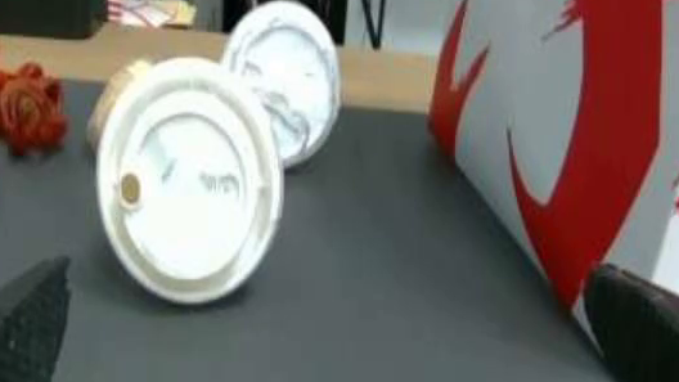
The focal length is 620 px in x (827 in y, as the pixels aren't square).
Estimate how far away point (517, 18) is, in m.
0.351
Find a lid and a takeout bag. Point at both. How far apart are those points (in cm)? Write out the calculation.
Lid: pixel (190, 172), depth ~ 29.0 cm
Takeout bag: pixel (662, 66), depth ~ 24.9 cm
Gap across the image ~ 19.7 cm
Depth gap = 29.0 - 24.9 = 4.1 cm
Distance = sqrt(gap across the image**2 + depth gap**2) = sqrt(19.7**2 + 4.1**2) = 20.1 cm
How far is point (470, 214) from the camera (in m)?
0.418
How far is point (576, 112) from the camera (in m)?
0.302
